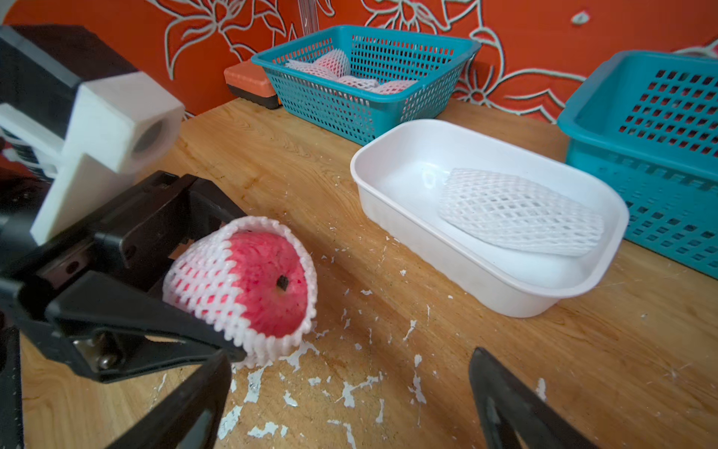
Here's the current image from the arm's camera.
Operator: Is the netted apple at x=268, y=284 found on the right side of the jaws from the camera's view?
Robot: No.
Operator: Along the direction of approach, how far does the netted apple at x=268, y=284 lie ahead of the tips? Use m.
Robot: About 0.046 m.
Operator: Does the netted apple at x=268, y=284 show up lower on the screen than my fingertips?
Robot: No.
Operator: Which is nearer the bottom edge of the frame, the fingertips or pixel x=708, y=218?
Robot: The fingertips.
